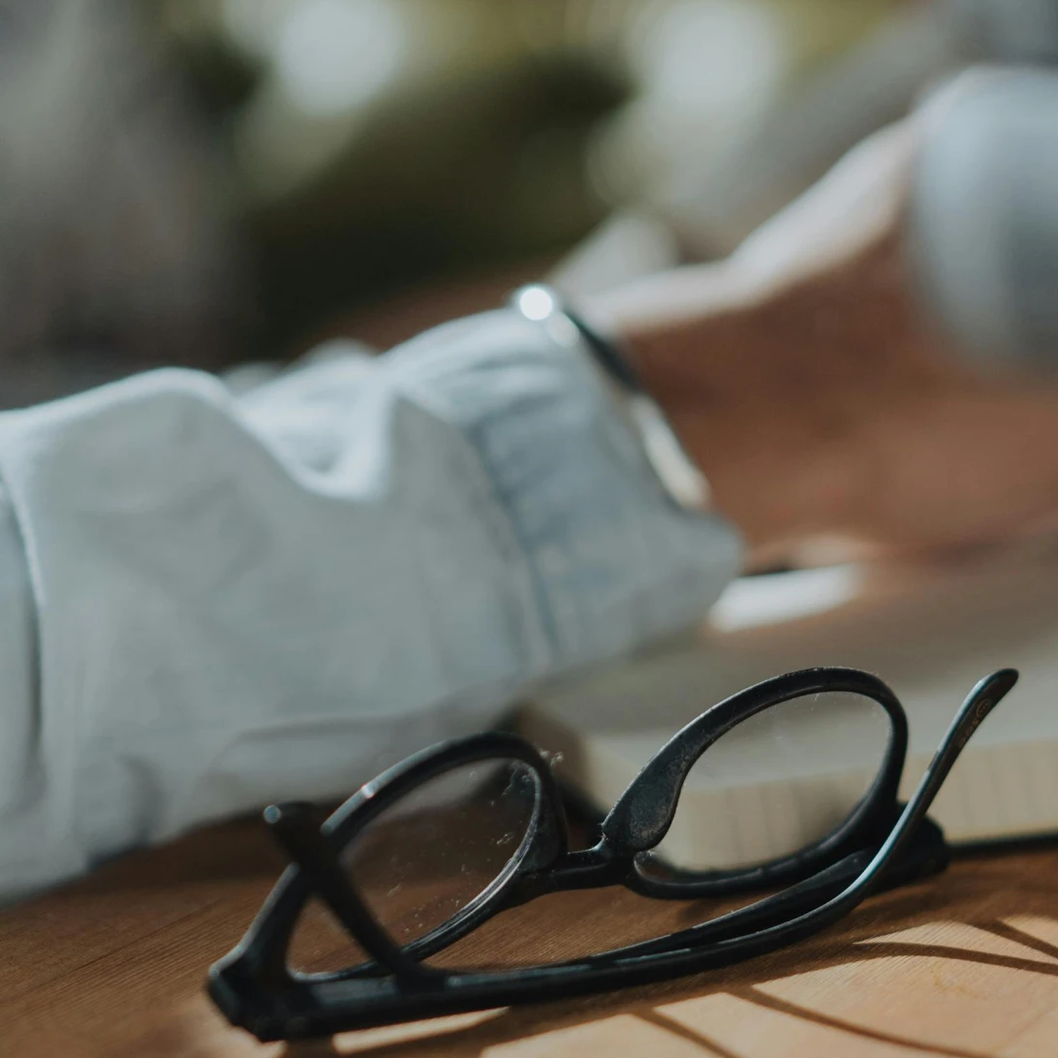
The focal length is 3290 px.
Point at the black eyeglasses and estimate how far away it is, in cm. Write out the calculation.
Pixel: (522, 852)
Edges: (215, 968), (1013, 681)
Span in the image = √((1013 - 215)² + (968 - 681)²) = 848 px
Physical span ≈ 14.7 cm
Depth = focal length · physical span / span in the image = 3290 · 14.7 / 848 = 57.0 cm
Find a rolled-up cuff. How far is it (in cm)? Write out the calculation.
Pixel: (572, 484)
Edges: (453, 326), (672, 631)
Span in the image = √((672 - 453)² + (631 - 326)²) = 375 px
Physical span ≈ 7.6 cm
Depth = focal length · physical span / span in the image = 3290 · 7.6 / 375 = 66.7 cm
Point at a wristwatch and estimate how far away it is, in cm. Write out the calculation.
Pixel: (620, 393)
Edges: (533, 282), (708, 510)
Span in the image = √((708 - 533)² + (510 - 282)²) = 287 px
Physical span ≈ 6.1 cm
Depth = focal length · physical span / span in the image = 3290 · 6.1 / 287 = 69.9 cm
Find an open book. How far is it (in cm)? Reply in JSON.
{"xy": [932, 658], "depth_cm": 65.0}
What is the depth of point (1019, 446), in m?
0.727
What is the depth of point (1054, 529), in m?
0.743
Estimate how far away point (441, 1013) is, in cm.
54.6
